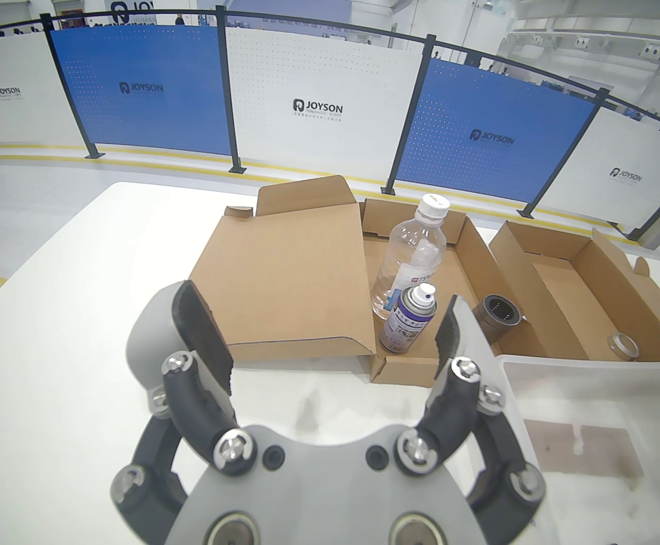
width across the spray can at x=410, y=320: 41 mm
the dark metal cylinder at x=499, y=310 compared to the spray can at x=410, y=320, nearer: the spray can
